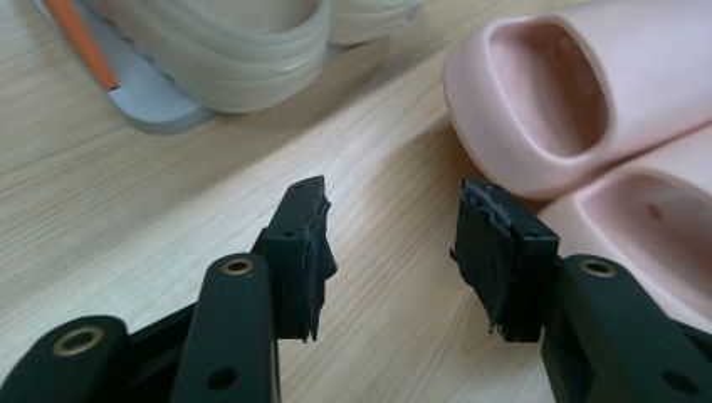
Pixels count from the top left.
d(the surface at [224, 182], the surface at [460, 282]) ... 14.4 centimeters.
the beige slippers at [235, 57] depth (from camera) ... 16.4 centimeters.
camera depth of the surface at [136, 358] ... 6.4 centimeters.
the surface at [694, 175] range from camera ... 15.0 centimeters.
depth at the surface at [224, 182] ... 19.5 centimeters.
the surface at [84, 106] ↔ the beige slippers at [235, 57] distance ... 9.4 centimeters.
